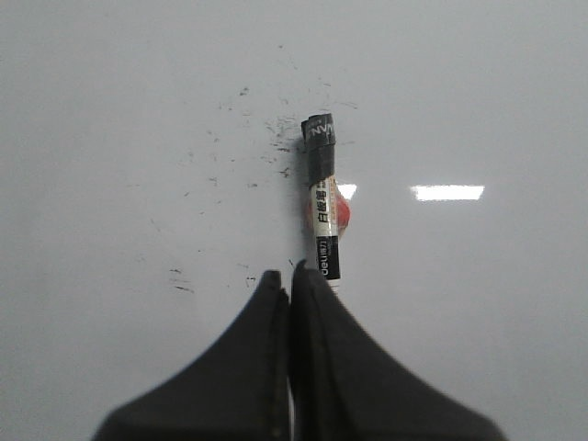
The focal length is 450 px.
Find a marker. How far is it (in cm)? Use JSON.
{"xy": [317, 128], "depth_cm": 29.1}
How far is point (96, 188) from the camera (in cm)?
32.0
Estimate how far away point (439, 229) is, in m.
0.314
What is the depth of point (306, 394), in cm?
8.8
